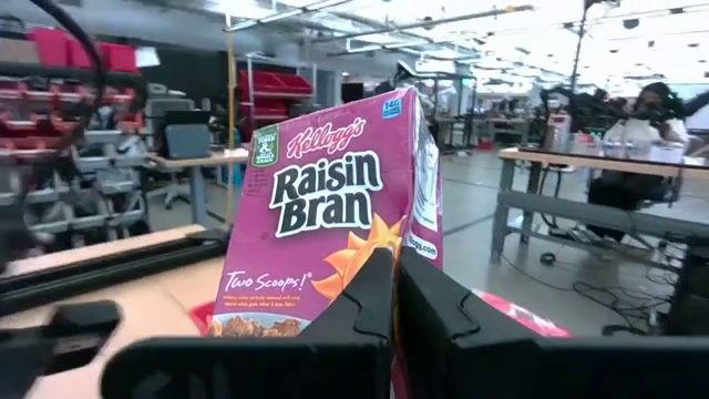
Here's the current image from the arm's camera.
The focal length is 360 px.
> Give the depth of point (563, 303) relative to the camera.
6.8 ft
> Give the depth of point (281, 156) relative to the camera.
0.5 ft
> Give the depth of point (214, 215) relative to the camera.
10.8 ft
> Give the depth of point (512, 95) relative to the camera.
18.8 ft
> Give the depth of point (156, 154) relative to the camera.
6.5 ft
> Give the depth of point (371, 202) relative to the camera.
0.4 ft
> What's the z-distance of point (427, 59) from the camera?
19.2 ft
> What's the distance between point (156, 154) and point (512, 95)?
17.7 ft
